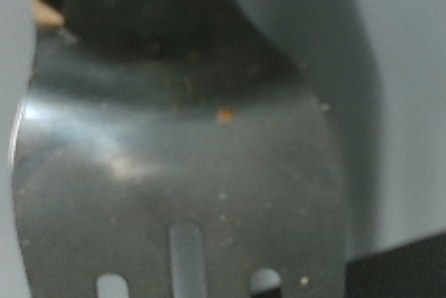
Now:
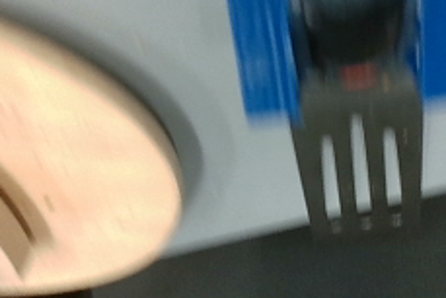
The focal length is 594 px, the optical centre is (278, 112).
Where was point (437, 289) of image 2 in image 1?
out of view
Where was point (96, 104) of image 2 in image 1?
out of view
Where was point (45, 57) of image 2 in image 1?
out of view
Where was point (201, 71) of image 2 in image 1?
out of view
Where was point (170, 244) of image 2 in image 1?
out of view
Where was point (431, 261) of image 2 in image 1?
out of view
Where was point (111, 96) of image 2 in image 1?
out of view
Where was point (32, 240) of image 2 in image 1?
out of view
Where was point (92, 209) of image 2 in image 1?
out of view
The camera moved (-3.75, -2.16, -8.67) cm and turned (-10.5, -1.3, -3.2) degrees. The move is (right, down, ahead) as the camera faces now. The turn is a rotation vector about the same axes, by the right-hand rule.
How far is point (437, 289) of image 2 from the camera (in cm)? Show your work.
Same point in image 1: out of view, so can't triangulate
Depth ≈ 35.7 cm
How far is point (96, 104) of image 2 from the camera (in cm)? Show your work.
Same point in image 1: out of view, so can't triangulate
Depth ≈ 16.7 cm
